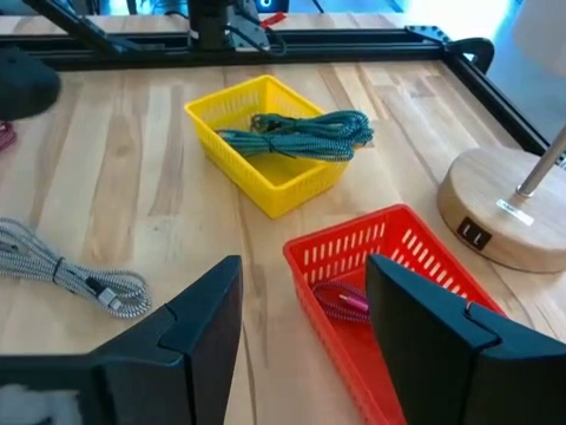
[request] Lateral offset, tool tip to the red basket @ x=327, y=254 in centimetres? Format: JSON Use signs: + is right.
[reply] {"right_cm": 2.8}
[request] Figure out the three-component gripper-frame offset to the yellow basket @ x=250, y=99. In centimetres, please. Format: JSON Positive means right and up and forward.
[reply] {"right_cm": -4.1, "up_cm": 1.9, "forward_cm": 36.5}
[request] what's the forward distance to the red basket @ x=327, y=254 from the fingertips along the gripper's pointing direction
In centimetres, please. Format: JSON
[reply] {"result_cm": 17.0}
